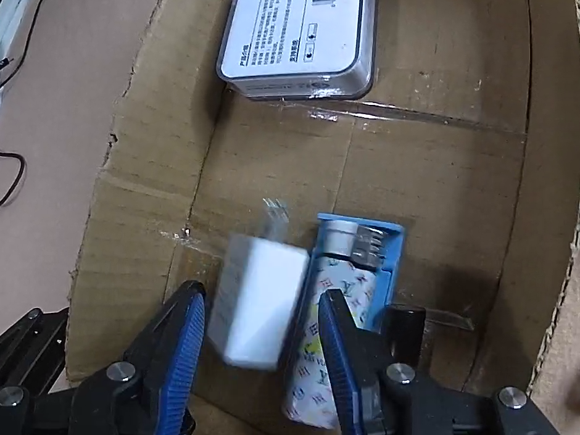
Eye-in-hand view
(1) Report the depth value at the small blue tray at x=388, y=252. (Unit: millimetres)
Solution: 142 millimetres
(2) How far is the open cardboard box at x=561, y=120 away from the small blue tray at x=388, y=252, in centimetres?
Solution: 8.2 centimetres
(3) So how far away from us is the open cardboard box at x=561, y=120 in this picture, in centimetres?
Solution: 8.8 centimetres
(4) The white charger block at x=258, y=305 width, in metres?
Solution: 0.032 metres
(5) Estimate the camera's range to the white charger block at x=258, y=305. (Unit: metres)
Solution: 0.140 metres
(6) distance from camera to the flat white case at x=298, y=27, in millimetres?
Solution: 155 millimetres
